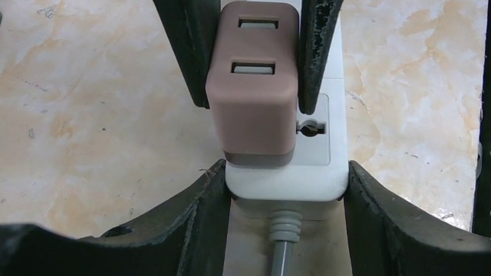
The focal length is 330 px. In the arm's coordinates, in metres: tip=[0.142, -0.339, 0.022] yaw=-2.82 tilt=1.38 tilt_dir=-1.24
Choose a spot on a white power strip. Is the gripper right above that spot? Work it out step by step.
White power strip: pixel (303, 185)
Where the gripper would land: (287, 167)
Error right in the picture ~ 0.006 m
Error up in the picture ~ -0.016 m
Picture right, in the arm's axes = (cos(yaw), sin(yaw)) = (cos(-2.82), sin(-2.82)) = (-0.949, -0.316)
Picture up, in the arm's axes = (-sin(yaw), cos(yaw)) = (0.316, -0.949)
Move = error right * picture right + error up * picture up = 0.006 * (-0.949, -0.316) + (-0.016) * (0.316, -0.949) = (-0.011, 0.013) m
Goal = tip + move = (0.142, -0.339) + (-0.011, 0.013) = (0.131, -0.326) m
Length of the move = sqrt((-0.011)**2 + 0.013**2) = 0.017 m
Lined up (within 0.02 m)? 0.017 < 0.02, so yes
